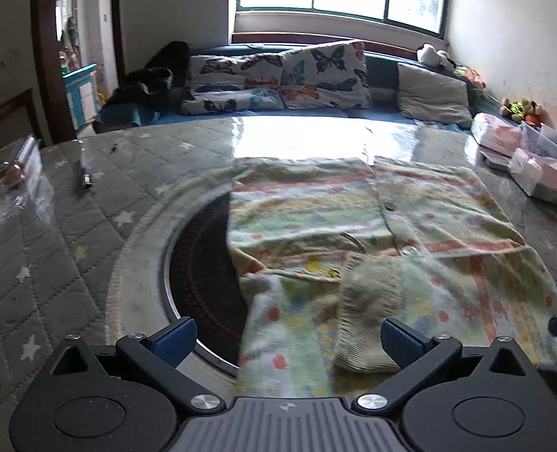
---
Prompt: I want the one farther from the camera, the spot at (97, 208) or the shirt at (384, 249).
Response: The spot at (97, 208).

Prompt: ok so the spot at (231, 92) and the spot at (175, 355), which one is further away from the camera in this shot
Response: The spot at (231, 92).

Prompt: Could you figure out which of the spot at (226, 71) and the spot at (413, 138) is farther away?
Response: The spot at (226, 71).

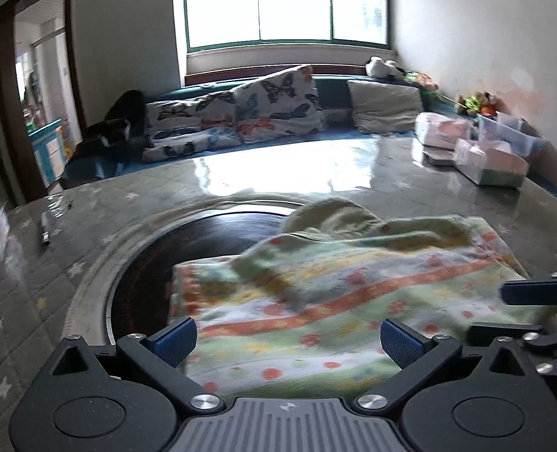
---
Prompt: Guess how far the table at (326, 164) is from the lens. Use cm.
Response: 45.8cm.

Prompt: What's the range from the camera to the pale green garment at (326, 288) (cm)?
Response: 20.3cm.

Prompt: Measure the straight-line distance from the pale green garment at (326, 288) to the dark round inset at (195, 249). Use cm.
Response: 15.2cm.

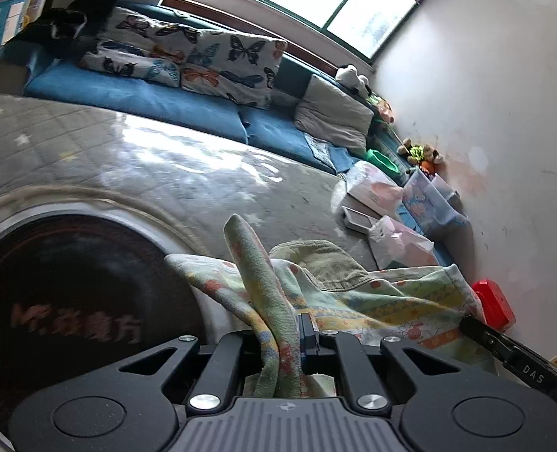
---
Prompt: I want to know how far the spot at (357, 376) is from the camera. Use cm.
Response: 6.9cm.

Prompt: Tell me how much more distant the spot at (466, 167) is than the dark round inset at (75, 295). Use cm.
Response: 146.8cm.

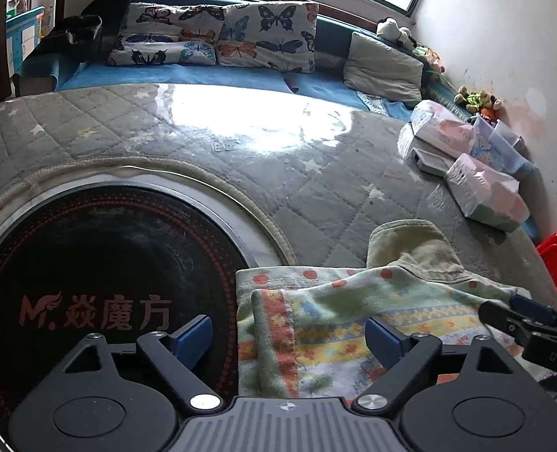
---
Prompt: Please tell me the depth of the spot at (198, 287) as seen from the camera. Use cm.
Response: 18.2cm.

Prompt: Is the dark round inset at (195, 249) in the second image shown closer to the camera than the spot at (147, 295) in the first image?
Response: No.

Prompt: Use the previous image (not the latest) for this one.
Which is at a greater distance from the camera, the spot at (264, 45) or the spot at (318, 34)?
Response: The spot at (318, 34).

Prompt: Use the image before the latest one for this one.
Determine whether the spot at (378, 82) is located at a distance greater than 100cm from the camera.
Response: Yes.

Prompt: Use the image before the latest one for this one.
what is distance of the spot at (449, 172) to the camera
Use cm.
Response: 178.0cm.

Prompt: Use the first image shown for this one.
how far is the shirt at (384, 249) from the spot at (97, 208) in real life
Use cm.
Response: 31.0cm.

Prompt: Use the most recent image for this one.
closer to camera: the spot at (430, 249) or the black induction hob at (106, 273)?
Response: The black induction hob at (106, 273).

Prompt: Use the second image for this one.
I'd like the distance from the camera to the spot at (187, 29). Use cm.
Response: 213.6cm.

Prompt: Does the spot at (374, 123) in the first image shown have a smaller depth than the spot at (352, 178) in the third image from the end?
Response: No.

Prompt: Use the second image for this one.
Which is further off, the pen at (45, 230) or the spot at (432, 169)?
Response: The spot at (432, 169).

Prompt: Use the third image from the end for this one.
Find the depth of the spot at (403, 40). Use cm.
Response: 227.6cm.

